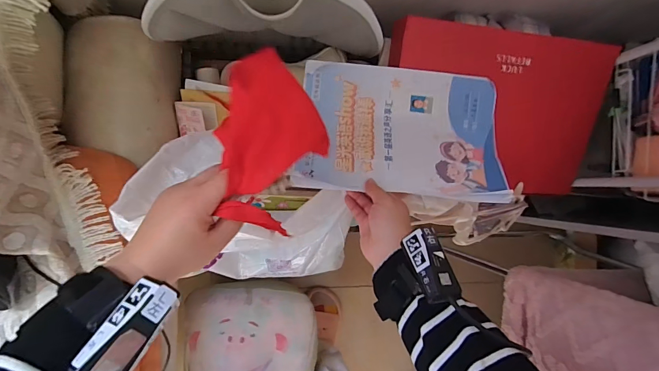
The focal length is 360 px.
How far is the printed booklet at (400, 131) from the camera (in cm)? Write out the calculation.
Opposite edges: (291, 173), (512, 191)
Physical size ≈ 32.1 cm
Size in pixels = √((512 − 291)² + (191 − 173)²) = 222 px
Distance from the camera = focal length × physical size ÷ size in pixels = 360 × 32.1 ÷ 222 = 52.1 cm
